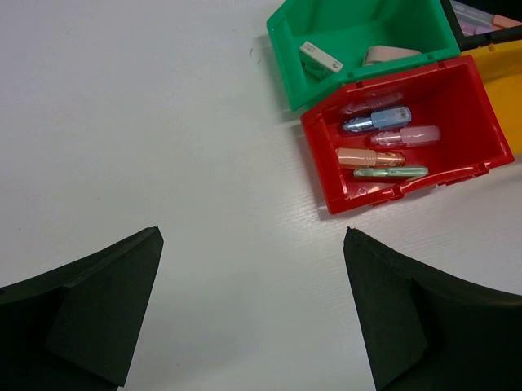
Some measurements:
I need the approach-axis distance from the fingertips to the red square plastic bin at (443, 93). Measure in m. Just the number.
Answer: 0.239
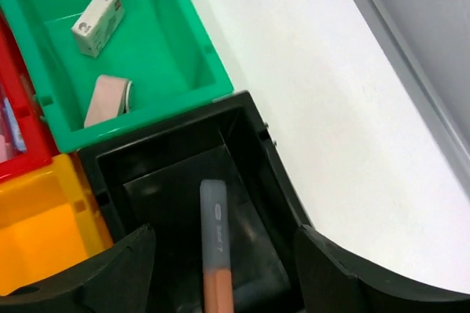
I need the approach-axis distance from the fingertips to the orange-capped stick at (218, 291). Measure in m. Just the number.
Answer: 0.017
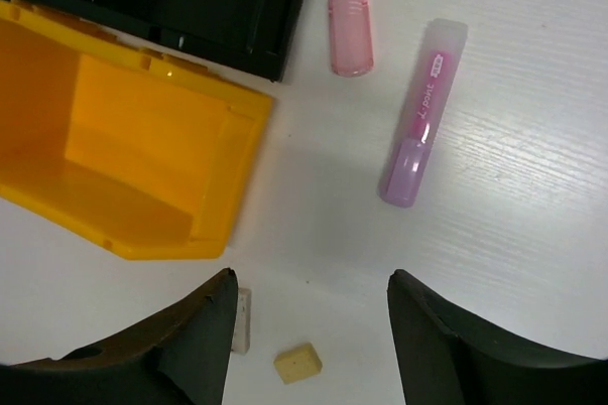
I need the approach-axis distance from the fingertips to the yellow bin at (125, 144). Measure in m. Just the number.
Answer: 0.171
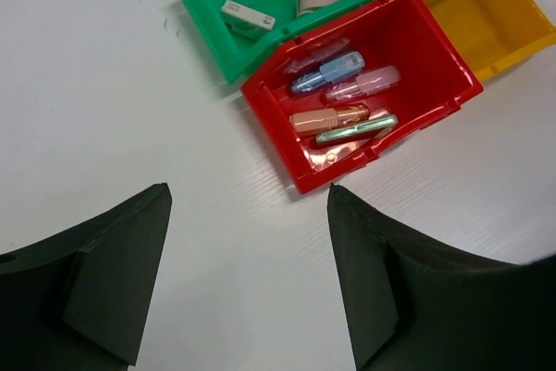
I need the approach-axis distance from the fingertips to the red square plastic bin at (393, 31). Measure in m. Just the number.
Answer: 0.242
